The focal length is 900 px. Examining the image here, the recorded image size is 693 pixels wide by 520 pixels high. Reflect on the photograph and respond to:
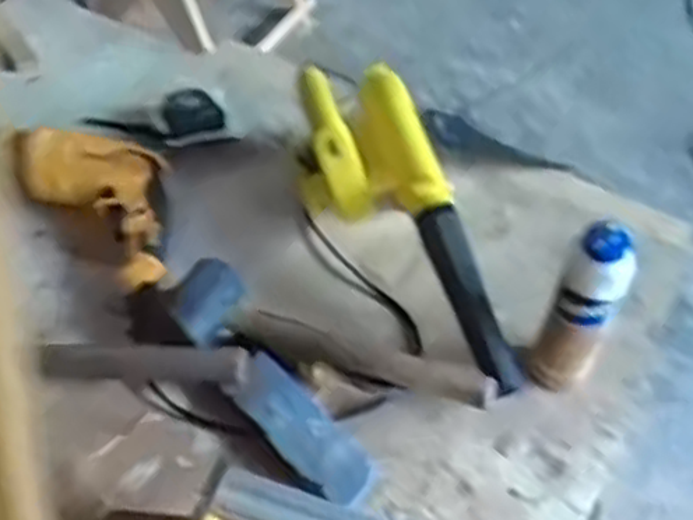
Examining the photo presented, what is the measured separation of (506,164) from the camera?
108.0cm

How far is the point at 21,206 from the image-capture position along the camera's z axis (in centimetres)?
97.2

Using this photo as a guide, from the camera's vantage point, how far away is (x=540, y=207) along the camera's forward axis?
1061 mm

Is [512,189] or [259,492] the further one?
[512,189]

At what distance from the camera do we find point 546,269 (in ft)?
3.318

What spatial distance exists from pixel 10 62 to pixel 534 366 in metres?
0.762

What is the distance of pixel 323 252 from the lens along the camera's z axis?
3.249 ft

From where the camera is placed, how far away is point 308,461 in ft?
2.638

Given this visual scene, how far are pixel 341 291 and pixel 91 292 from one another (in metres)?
0.256

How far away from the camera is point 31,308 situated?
930 millimetres

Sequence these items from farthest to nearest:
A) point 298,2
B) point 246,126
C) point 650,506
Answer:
point 298,2 → point 650,506 → point 246,126

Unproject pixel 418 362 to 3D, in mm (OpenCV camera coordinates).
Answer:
(67, 95, 832)

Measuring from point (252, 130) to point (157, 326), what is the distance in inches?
15.38

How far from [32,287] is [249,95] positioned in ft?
1.324

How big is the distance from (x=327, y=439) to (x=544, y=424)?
0.700 ft

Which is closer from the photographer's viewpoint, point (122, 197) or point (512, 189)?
point (122, 197)

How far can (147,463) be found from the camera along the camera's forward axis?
81.4 centimetres

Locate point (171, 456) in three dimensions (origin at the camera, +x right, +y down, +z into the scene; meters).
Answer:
(-0.158, 0.178, 0.824)

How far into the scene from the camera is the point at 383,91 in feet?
3.121

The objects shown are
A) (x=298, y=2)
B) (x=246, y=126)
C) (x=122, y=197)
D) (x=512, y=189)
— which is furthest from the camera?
(x=298, y=2)

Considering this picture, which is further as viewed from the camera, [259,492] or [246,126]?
[246,126]

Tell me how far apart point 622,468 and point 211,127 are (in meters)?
1.044

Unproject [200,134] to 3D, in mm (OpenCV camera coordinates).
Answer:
(-170, -146, 1061)
